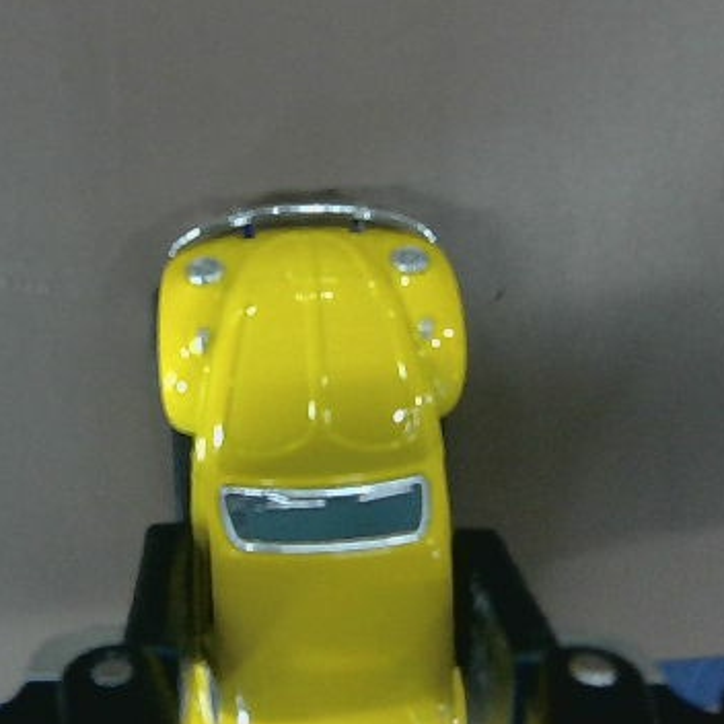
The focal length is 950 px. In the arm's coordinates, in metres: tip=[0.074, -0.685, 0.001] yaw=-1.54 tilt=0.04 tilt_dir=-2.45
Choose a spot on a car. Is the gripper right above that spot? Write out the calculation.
Car: pixel (309, 319)
Spot straight below the gripper: (321, 583)
Error right in the picture ≈ -0.003 m
Error up in the picture ≈ 0.047 m
Picture right, in the arm's axes = (cos(yaw), sin(yaw)) = (cos(-1.54), sin(-1.54)) = (0.031, -1.000)
Picture up, in the arm's axes = (-sin(yaw), cos(yaw)) = (1.000, 0.031)
Move = error right × picture right + error up × picture up = -0.003 × (0.031, -1.000) + 0.047 × (1.000, 0.031) = (0.047, 0.004) m
Target = tip + move = (0.074, -0.685) + (0.047, 0.004) = (0.121, -0.681) m
Distance to move = √(0.047² + 0.004²) = 0.047 m
Lined up (within 0.02 m)? 0.047 ≥ 0.02, so no
